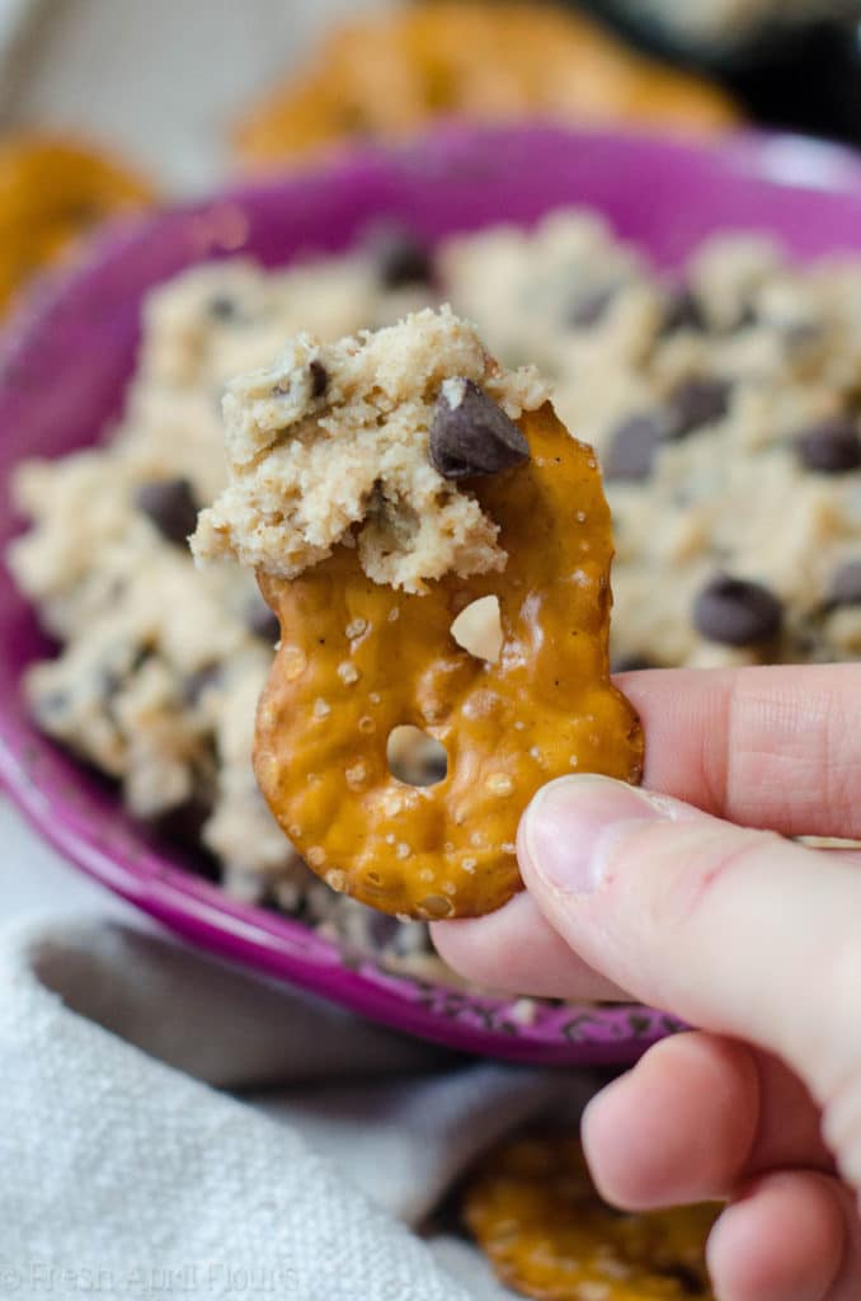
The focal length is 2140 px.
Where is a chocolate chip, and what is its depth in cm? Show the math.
Position in the image: (474, 436)
Endpoints: (433, 419), (528, 458)
Apparent size = √((528 − 433)² + (458 − 419)²) = 103 px
Physical size ≈ 1.0 cm
Distance from the camera = focal length × physical size / apparent size = 2140 × 1.0 / 103 = 20.8 cm
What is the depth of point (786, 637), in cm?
29.0
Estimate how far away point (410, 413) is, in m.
0.214
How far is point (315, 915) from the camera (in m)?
0.288
